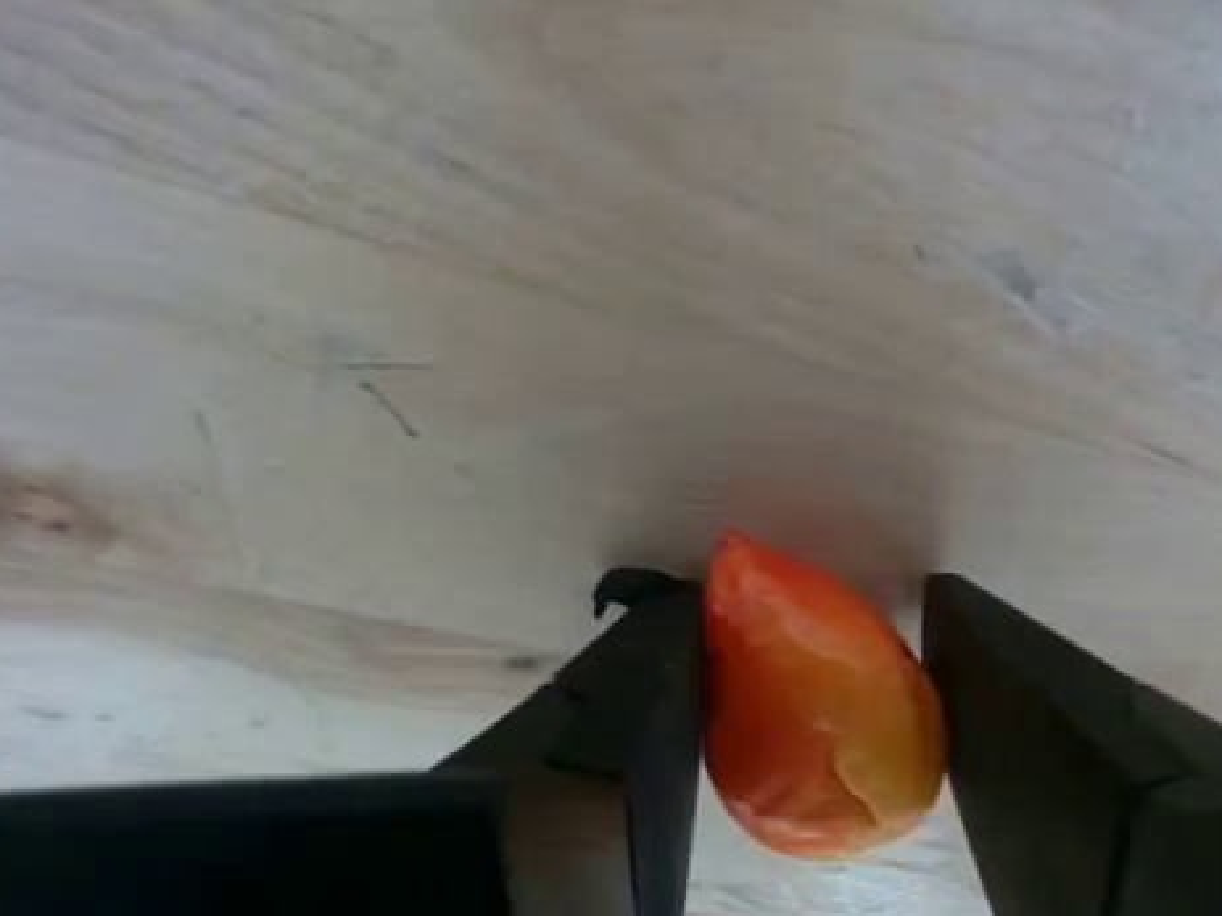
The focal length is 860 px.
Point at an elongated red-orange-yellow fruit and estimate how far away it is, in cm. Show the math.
Location: (824, 724)
Edges: (824, 574), (824, 856)
Apparent span = 856 - 574 = 282 px
Real span ≈ 3.1 cm
Depth = focal length * real span / apparent span = 860 * 3.1 / 282 = 9.5 cm
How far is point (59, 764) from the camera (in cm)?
10.8
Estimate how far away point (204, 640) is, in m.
0.10
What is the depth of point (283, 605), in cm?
10.0
